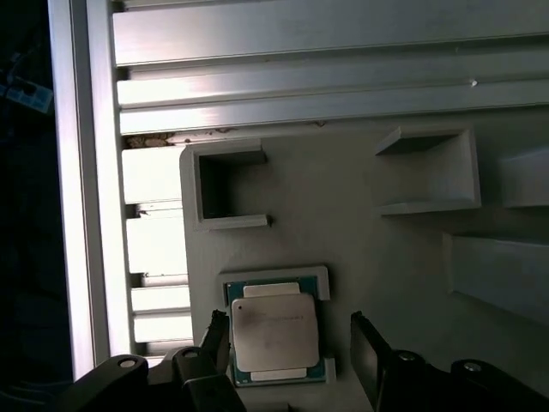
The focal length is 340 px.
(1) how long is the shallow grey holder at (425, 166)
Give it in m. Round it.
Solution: around 0.05 m
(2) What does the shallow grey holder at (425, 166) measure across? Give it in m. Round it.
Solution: Close to 0.04 m.
